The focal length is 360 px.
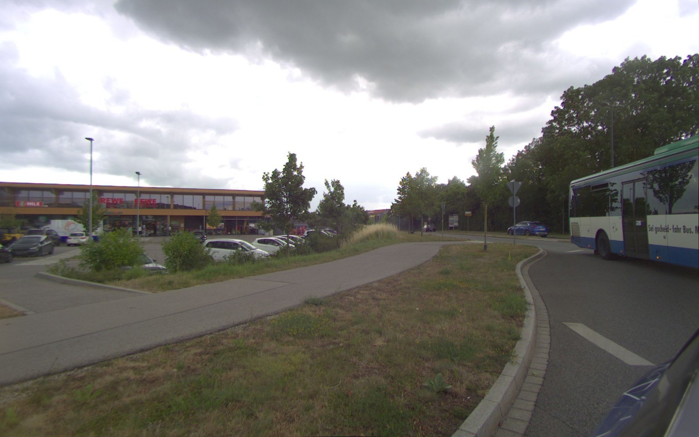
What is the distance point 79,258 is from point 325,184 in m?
24.2

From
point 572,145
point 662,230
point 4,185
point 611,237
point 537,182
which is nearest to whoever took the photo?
point 662,230

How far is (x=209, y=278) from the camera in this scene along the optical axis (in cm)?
851

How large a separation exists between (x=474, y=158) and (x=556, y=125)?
31.6m

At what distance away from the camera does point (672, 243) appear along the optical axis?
878 cm

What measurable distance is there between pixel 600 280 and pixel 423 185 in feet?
80.4

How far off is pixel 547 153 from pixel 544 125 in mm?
4395

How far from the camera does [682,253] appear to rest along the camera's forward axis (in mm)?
8456

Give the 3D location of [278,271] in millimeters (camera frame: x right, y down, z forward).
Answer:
(-1763, 1466, 9570)

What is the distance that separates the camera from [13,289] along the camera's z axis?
8288 mm

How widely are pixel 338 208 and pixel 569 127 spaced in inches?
1028

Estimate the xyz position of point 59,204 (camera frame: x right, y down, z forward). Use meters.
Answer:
(-46.98, -1.59, 59.50)

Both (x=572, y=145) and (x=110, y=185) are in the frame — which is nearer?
(x=572, y=145)

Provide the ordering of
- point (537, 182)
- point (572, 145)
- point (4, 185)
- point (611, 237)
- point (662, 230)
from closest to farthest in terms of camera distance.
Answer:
point (662, 230) → point (611, 237) → point (572, 145) → point (537, 182) → point (4, 185)

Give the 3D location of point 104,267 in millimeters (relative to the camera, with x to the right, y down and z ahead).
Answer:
(-6922, 1481, 10414)

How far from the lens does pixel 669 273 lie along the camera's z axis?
8840 millimetres

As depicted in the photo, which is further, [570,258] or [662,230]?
[570,258]

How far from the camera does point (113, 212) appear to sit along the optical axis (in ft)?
180

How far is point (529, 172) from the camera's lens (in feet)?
172

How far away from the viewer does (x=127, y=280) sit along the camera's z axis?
830cm

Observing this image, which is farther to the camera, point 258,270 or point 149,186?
point 149,186

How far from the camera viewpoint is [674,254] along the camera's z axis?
28.8 feet

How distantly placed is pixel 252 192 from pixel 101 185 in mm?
24509
